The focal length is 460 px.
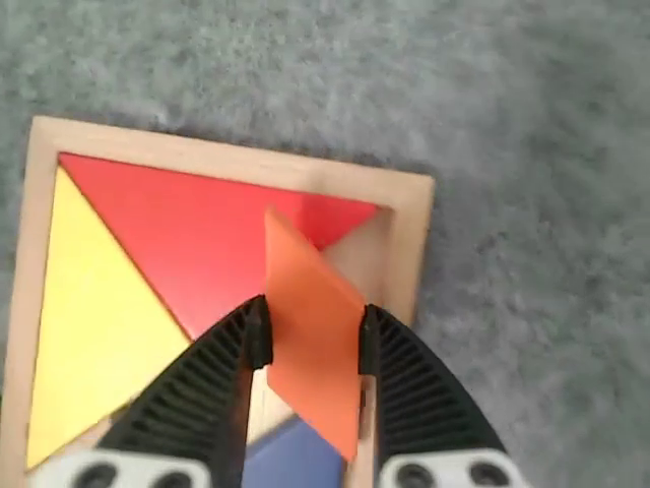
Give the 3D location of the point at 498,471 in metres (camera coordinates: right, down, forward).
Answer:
(0.027, 0.037, 0.075)

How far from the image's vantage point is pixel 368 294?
0.447ft

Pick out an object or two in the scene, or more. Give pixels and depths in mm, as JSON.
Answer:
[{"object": "orange parallelogram", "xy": [312, 340], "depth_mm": 124}]

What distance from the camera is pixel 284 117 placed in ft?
0.462

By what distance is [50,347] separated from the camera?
0.140 metres

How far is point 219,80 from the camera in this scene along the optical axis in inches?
5.58

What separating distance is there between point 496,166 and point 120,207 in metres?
0.112

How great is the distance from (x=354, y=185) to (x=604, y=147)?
0.074m

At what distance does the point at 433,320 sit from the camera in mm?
140

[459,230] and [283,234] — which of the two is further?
[459,230]

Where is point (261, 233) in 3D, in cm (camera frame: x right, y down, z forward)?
(-2.1, -0.3, 13.4)

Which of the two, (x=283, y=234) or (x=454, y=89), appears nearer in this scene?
(x=283, y=234)

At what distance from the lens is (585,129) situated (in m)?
0.134

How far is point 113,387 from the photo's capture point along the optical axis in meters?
0.140

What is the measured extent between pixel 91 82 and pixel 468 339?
0.142m

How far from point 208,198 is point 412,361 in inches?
2.95

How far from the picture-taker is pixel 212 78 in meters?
0.142
